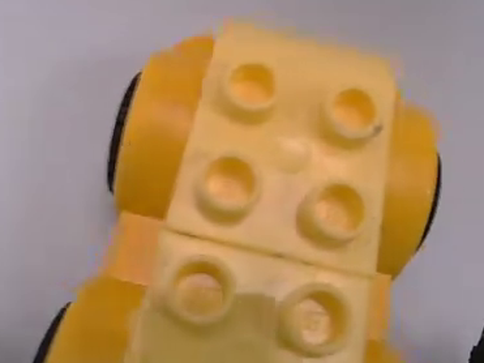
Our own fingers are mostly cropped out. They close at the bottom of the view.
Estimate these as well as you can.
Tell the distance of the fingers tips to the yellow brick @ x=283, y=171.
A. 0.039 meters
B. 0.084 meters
A. 0.039 meters
